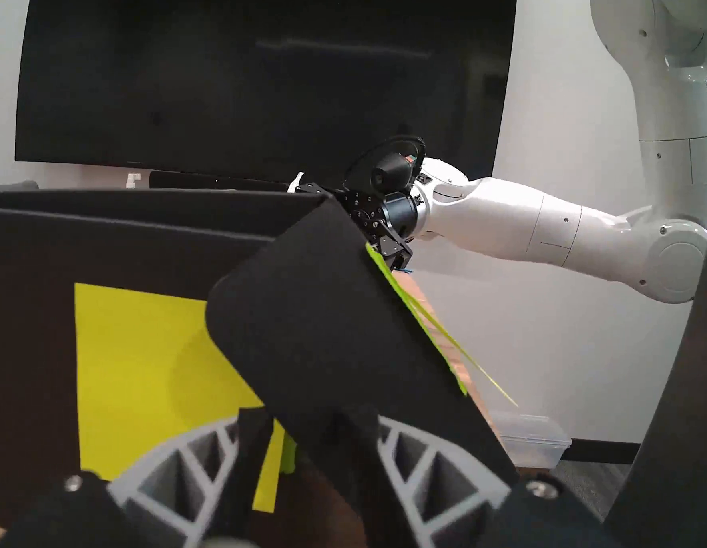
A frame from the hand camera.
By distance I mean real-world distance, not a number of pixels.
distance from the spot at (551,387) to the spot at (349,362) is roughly 160.0 cm
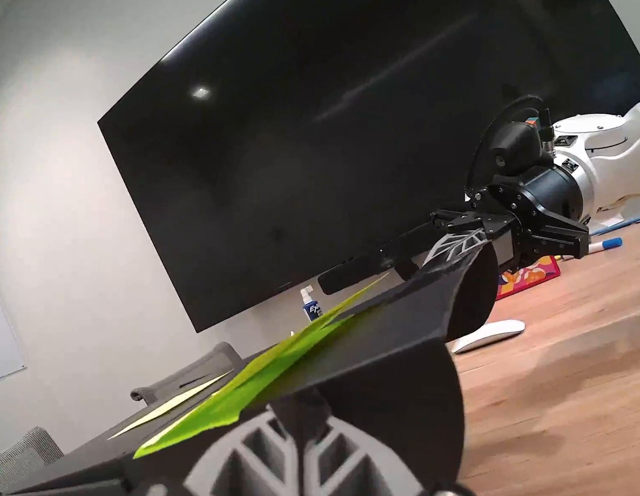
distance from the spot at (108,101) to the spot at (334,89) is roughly 107.2 cm
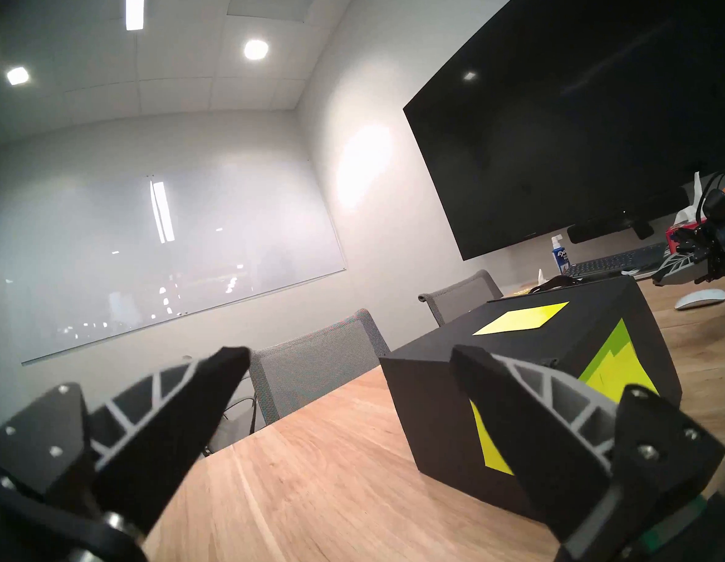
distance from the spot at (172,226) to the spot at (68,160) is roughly 106.4 cm
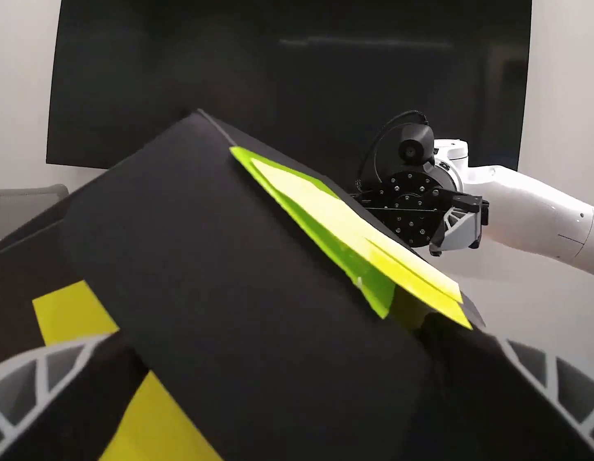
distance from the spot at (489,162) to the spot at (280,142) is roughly 64.2 cm
